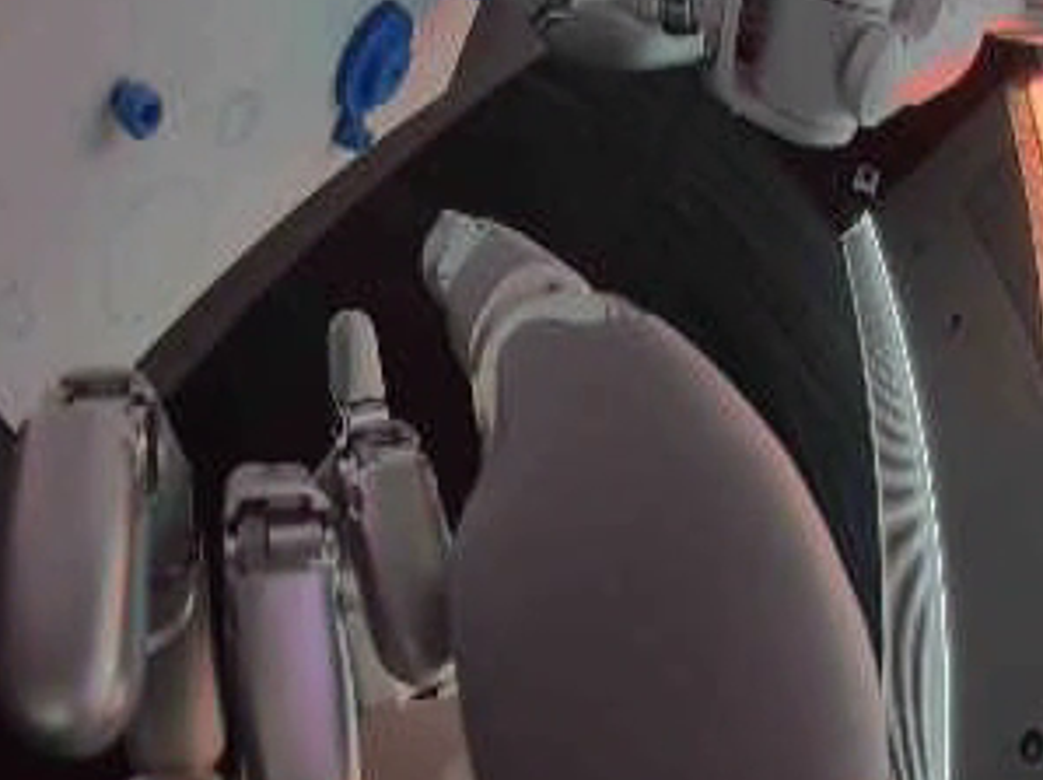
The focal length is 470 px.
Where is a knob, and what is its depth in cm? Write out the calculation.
Position in the image: (372, 57)
Edges: (335, 140), (401, 8)
Size in pixels = √((401 − 335)² + (140 − 8)²) = 148 px
Actual size ≈ 7.6 cm
Distance from the camera = focal length × actual size ÷ size in pixels = 470 × 7.6 ÷ 148 = 24.1 cm
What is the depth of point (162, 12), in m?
0.11
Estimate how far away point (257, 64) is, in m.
0.17
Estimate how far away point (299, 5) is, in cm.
16.6
